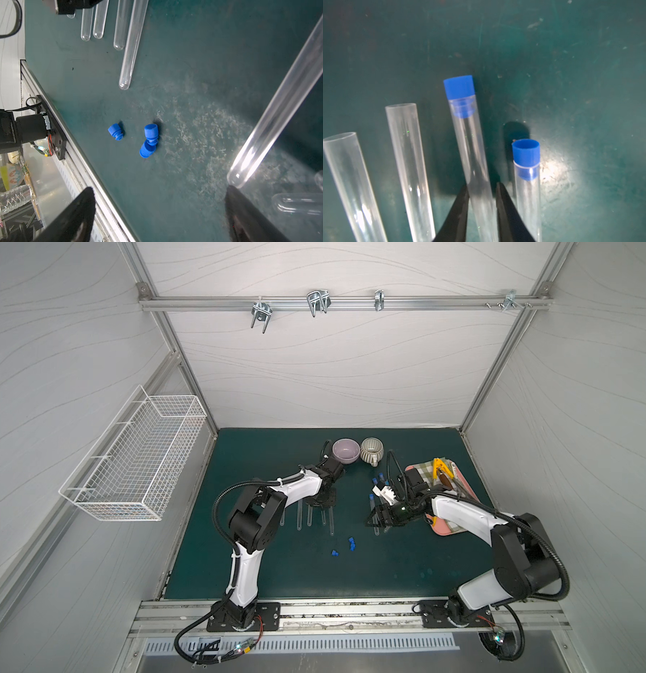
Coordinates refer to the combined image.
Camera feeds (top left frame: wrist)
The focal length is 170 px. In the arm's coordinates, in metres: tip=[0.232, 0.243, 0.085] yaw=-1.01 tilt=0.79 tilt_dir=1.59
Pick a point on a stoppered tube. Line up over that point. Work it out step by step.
Stoppered tube: pixel (311, 66)
Going straight down, the gripper lands at: (212, 155)
Gap right in the picture ~ 0.063 m
Gap up in the picture ~ 0.072 m
Picture right, in the arm's axes = (cos(yaw), sin(yaw)) = (cos(-1.01), sin(-1.01)) = (0.532, -0.847)
Picture up, in the arm's axes = (-sin(yaw), cos(yaw)) = (0.847, 0.532)
Move = gap right * picture right + gap up * picture up = 0.063 * (0.532, -0.847) + 0.072 * (0.847, 0.532) = (0.095, -0.015) m
New position = tip + move = (0.232, 0.243) + (0.095, -0.015) = (0.327, 0.228) m
Distance to move = sqrt(0.095**2 + (-0.015)**2) = 0.096 m
Lined up already (within 0.02 m)? 0.096 >= 0.02, so no
